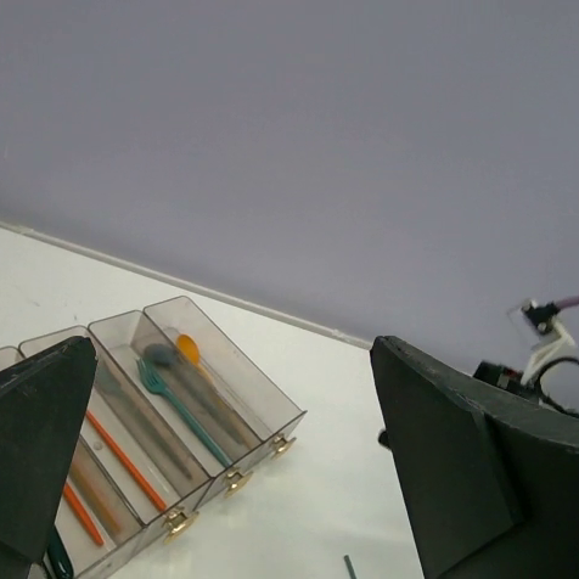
Input: How far would the fingers have to move in a straight line to touch the orange stick located at <110, 442>?
Output: approximately 0.396 m
